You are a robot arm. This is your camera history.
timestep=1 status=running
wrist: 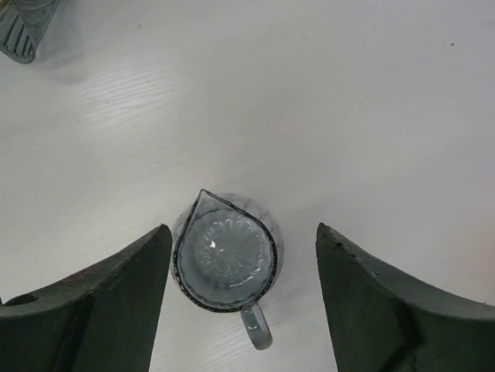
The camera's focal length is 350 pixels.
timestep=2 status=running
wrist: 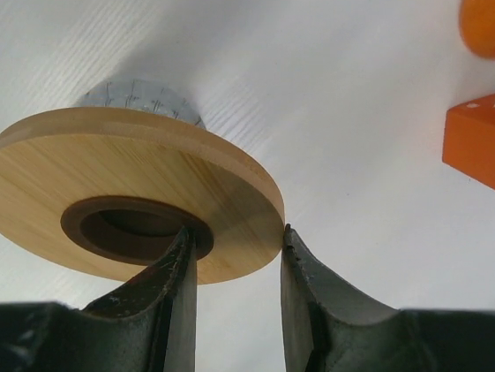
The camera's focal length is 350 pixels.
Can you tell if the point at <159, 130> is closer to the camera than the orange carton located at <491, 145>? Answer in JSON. {"result": true}
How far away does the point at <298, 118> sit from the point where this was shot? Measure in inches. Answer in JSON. {"result_in": 11.8}
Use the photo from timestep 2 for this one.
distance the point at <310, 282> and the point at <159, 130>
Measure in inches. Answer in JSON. {"result_in": 2.3}
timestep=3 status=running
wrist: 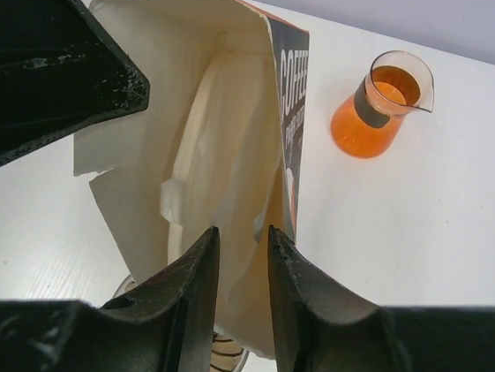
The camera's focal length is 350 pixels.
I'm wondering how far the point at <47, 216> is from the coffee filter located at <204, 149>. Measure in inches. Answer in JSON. {"result_in": 14.5}
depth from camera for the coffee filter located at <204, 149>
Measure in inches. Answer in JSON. {"result_in": 5.9}
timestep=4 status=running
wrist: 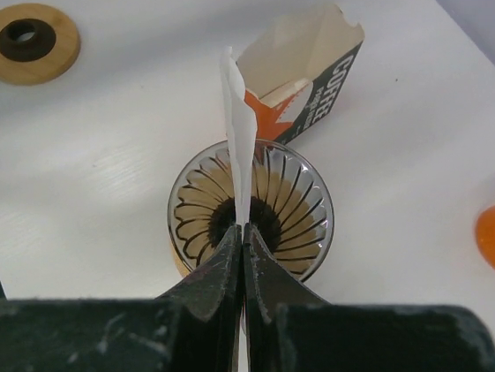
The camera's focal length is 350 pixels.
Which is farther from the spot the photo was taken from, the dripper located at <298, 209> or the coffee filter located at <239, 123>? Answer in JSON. {"result": "dripper"}
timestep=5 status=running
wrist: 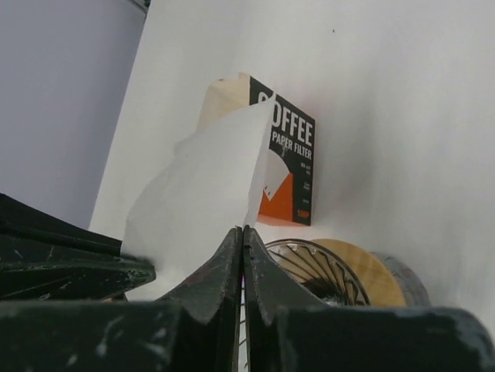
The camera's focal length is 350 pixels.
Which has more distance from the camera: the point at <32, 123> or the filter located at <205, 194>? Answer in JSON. {"result": "point at <32, 123>"}
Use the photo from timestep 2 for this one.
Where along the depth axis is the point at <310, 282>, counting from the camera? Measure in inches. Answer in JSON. {"result_in": 3.4}
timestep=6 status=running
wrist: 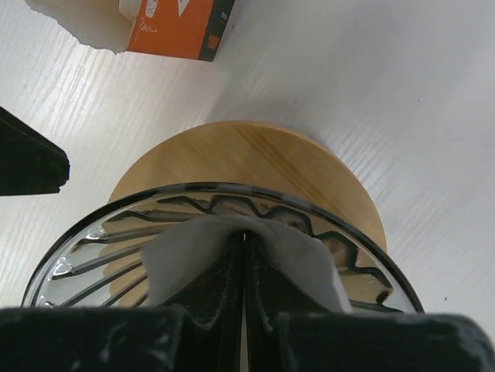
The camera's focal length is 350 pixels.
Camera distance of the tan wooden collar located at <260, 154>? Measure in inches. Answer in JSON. {"result_in": 5.1}
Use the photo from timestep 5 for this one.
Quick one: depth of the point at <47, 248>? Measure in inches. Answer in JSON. {"result_in": 5.8}
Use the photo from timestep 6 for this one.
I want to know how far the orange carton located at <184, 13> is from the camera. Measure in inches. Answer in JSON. {"result_in": 5.4}
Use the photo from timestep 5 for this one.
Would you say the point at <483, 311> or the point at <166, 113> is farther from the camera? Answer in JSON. {"result": "point at <166, 113>"}
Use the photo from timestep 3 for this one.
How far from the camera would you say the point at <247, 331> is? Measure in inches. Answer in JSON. {"result_in": 6.5}
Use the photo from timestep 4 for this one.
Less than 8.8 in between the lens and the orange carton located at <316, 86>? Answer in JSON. {"result": false}
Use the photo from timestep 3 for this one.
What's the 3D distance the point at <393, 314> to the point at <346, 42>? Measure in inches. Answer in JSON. {"result_in": 22.8}
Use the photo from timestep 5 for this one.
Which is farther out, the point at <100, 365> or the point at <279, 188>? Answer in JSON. {"result": "point at <279, 188>"}
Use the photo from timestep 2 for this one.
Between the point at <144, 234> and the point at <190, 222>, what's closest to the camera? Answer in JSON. {"result": "point at <190, 222>"}
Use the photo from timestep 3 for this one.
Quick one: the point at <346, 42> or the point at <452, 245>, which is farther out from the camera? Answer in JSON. {"result": "point at <346, 42>"}
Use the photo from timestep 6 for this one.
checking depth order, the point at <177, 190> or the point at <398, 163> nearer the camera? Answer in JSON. {"result": "point at <177, 190>"}
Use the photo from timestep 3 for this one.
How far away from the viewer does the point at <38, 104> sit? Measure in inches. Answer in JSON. {"result_in": 4.0}
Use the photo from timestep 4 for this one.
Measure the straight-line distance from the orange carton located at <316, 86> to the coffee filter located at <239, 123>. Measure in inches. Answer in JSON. {"result_in": 8.9}
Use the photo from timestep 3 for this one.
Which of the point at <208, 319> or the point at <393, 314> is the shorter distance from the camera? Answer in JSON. {"result": "point at <393, 314>"}
